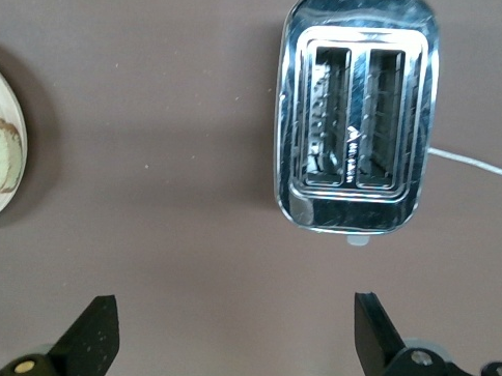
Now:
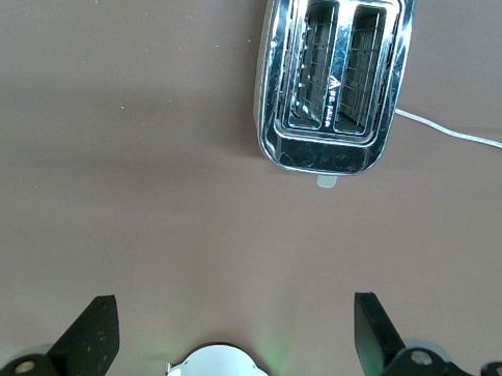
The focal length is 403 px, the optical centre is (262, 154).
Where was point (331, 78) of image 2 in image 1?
[349, 130]
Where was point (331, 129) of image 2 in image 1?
[354, 185]
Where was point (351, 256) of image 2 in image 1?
[398, 314]
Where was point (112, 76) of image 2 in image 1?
[135, 135]
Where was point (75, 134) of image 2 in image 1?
[102, 195]
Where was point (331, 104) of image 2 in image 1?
[352, 157]
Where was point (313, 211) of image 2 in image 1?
[352, 266]
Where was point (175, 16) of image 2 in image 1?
[193, 71]
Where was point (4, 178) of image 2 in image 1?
[38, 241]
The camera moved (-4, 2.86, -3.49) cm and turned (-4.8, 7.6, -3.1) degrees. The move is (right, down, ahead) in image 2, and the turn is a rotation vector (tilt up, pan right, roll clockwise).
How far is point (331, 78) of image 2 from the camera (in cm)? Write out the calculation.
In image 1: (349, 130)
Lens distortion: small
With the camera's turn undone = (349, 130) rotated by (4.8, -7.6, 3.1) degrees = (297, 100)
Disparity in x = 297 - 331 = -34 px
Pixels from centre = 297 - 262 = 35 px
Depth = (focal length * move right - pixels from centre * move ahead) / disparity = (403 * (-4) - 35 * (-3.49)) / (-34) = (-1612 - (-122.15)) / (-34) = -1489.85 / (-34) = 43.8 cm
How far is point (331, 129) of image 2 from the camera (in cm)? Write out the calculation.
In image 1: (354, 185)
Lens distortion: small
With the camera's turn undone = (354, 185) rotated by (4.8, -7.6, 3.1) degrees = (298, 154)
Disparity in x = 298 - 331 = -33 px
Pixels from centre = 298 - 262 = 36 px
Depth = (focal length * move right - pixels from centre * move ahead) / disparity = (403 * (-4) - 36 * (-3.49)) / (-33) = (-1612 - (-125.64)) / (-33) = -1486.36 / (-33) = 45.0 cm
